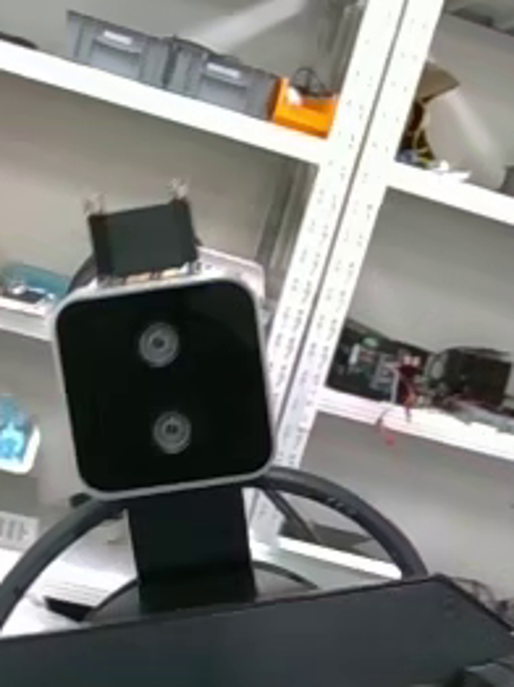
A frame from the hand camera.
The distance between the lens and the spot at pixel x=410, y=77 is 235.9 centimetres.
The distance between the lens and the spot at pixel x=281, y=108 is 241.4 centimetres.
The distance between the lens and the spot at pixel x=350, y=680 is 18.4 centimetres.
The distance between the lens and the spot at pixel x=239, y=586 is 22.2 centimetres.
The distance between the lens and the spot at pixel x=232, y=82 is 234.7 centimetres.
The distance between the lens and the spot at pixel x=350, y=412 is 250.1 centimetres.
